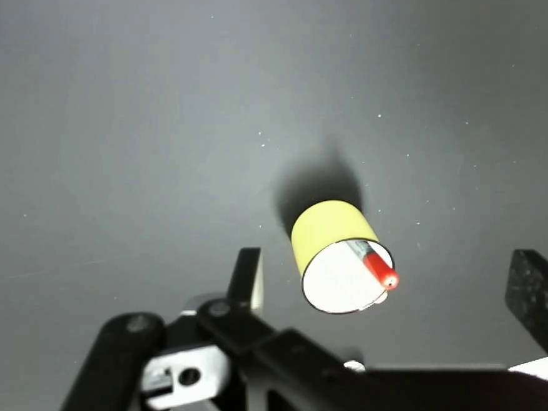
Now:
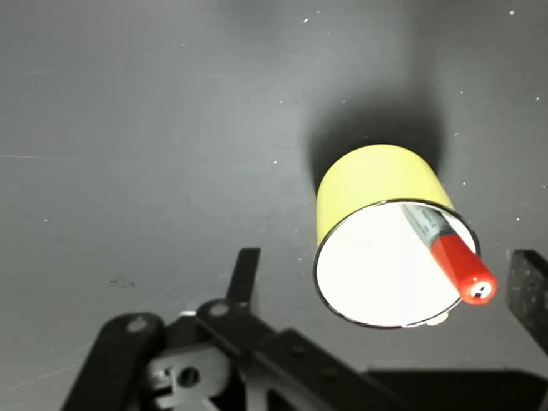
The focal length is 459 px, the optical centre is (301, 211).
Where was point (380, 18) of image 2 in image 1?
[306, 133]
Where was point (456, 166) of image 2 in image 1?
[372, 201]
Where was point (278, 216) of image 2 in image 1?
[268, 256]
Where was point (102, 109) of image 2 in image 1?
[146, 218]
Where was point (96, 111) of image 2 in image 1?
[142, 220]
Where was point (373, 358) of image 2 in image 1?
[351, 333]
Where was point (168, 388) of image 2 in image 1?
on the gripper
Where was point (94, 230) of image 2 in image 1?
[148, 294]
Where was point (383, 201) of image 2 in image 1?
[332, 242]
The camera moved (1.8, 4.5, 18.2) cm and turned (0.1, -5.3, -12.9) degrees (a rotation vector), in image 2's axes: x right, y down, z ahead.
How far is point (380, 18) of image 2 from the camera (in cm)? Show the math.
Same point in image 1: (306, 133)
Lens distortion: small
Corrected for the turn = (306, 133) rotated by (-0.1, 5.3, 12.9) degrees = (366, 141)
Disparity in y = 141 - 18 = 123 px
Pixels from centre = 141 - 211 = -70 px
Depth = (focal length * move down - pixels from centre * move ahead) / disparity = (459 * 4.5 - (-70) * 18.2) / 123 = (2065.5 - (-1274)) / 123 = 3339.5 / 123 = 27.2 cm
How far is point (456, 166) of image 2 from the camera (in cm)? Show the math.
Same point in image 1: (372, 201)
Lens distortion: small
Corrected for the turn = (372, 201) rotated by (-0.1, 5.3, 12.9) degrees = (416, 223)
Disparity in y = 223 - 166 = 57 px
Pixels from centre = 223 - 211 = 12 px
Depth = (focal length * move down - pixels from centre * move ahead) / disparity = (459 * 4.5 - 12 * 18.2) / 57 = (2065.5 - 218.4) / 57 = 1847.1 / 57 = 32.4 cm
